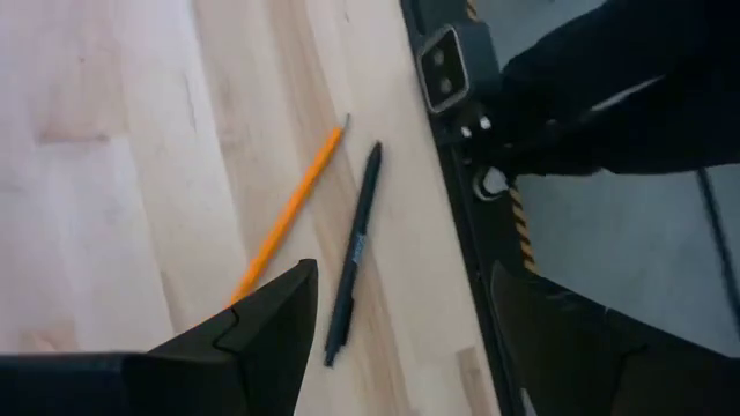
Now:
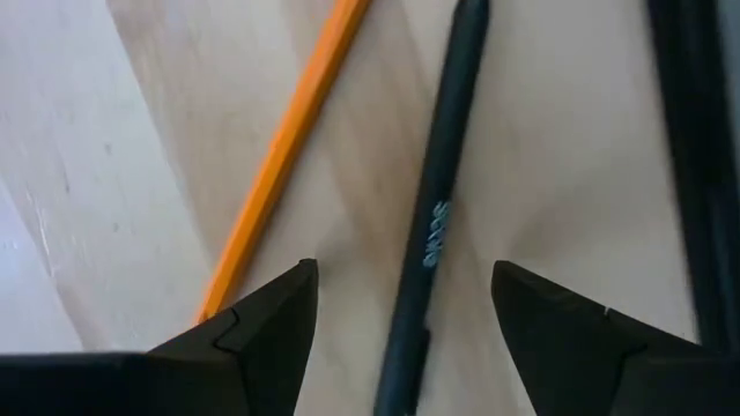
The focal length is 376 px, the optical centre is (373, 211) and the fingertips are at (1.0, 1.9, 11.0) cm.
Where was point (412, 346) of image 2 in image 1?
[345, 307]
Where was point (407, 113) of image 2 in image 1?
[347, 198]
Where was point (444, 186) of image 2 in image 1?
[363, 225]
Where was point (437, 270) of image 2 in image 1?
[358, 267]
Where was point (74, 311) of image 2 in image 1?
[169, 292]
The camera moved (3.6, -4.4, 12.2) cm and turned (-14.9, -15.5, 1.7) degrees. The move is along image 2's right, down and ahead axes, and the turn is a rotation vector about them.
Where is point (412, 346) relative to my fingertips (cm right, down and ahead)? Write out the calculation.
In image 1: (345, 307)
Lens distortion: small
Without the rotation = (345, 307) rotated by (14.9, 15.5, -1.7) degrees = (449, 207)
Disparity in y = 207 - 346 = -139 px
Pixels from centre = 207 - 211 = -4 px
Depth = (focal length * move down - pixels from centre * move ahead) / disparity = (376 * (-4.4) - (-4) * 12.2) / (-139) = (-1654.4 - (-48.8)) / (-139) = -1605.6 / (-139) = 11.6 cm
Right of the camera = (x - centre x) * depth / focal length = (412 - 373) * 11.6 / 376 = 1.2 cm
Down from the camera = (y - centre y) * depth / focal length = (346 - 211) * 11.6 / 376 = 4.2 cm
From the fingertips = (right, down, depth) - fingertips = (1.2, 4.2, 11.6) - (1.0, 1.9, 11.0) = (0.2, 2.3, 0.6) cm
Between the fingers? no
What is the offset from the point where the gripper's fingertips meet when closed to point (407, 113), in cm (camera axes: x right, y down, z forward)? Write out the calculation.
In image 1: (347, 198)
Lens distortion: small
Without the rotation = (347, 198) rotated by (14.9, 15.5, -1.7) degrees = (450, 94)
Disparity in x = 450 - 407 = 43 px
Pixels from centre = 450 - 373 = 77 px
Depth = (focal length * move right - pixels from centre * move ahead) / disparity = (376 * 3.6 - 77 * 12.2) / 43 = (1353.6 - 939.4) / 43 = 414.2 / 43 = 9.6 cm
Right of the camera = (x - centre x) * depth / focal length = (407 - 373) * 9.6 / 376 = 0.9 cm
Down from the camera = (y - centre y) * depth / focal length = (113 - 211) * 9.6 / 376 = -2.5 cm
From the fingertips = (right, down, depth) - fingertips = (0.9, -2.5, 9.6) - (1.0, 1.9, 11.0) = (-0.1, -4.4, -1.4) cm
Between the fingers? no
